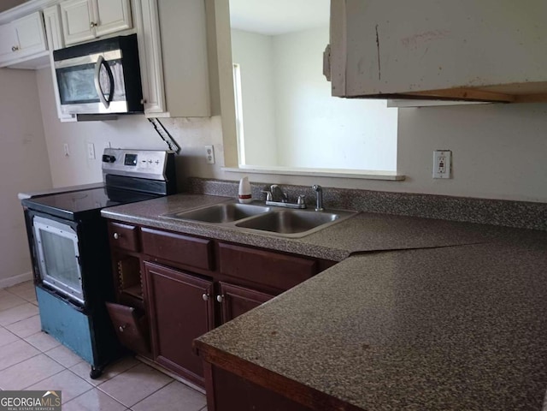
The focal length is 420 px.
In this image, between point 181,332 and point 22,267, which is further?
point 22,267

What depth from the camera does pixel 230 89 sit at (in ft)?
8.23

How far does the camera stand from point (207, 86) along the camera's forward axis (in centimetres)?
248

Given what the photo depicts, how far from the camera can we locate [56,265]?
248 centimetres

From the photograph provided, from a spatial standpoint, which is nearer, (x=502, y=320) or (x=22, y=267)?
(x=502, y=320)

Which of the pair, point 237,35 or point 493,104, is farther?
point 237,35

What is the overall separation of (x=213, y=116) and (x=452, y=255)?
1.66 meters

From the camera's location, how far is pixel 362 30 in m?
0.64

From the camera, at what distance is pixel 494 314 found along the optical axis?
92 cm

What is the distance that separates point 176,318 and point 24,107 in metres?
2.70

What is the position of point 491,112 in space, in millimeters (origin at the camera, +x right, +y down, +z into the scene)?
(832, -355, 1612)

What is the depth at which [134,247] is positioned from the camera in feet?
7.02

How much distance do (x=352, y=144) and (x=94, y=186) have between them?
10.3ft

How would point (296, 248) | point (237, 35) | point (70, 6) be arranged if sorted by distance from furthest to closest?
point (237, 35) > point (70, 6) > point (296, 248)

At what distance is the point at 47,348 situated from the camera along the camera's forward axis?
2.61 m

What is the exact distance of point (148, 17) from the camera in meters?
2.20

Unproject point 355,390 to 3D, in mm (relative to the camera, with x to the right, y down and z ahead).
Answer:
(134, 299, 683)

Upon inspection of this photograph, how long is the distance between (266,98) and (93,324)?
3878 millimetres

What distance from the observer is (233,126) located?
8.39 ft

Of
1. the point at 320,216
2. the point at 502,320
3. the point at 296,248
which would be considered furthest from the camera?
the point at 320,216

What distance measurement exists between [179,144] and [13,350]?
1.64 metres

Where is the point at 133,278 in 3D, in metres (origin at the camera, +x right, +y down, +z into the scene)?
(-0.79, 0.41, 2.39)

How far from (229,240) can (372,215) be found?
657mm
